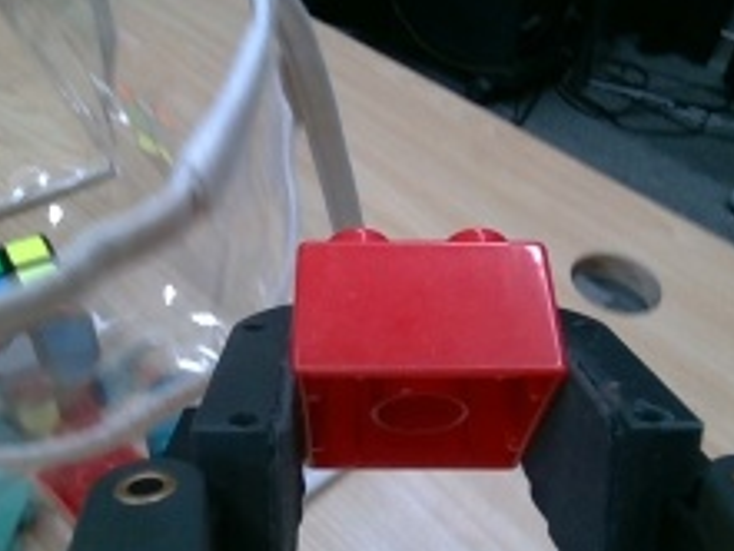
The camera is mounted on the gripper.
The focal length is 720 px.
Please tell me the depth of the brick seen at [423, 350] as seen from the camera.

8.4 cm

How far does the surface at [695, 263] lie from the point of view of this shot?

41.4 cm

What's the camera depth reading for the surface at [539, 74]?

181.3 cm

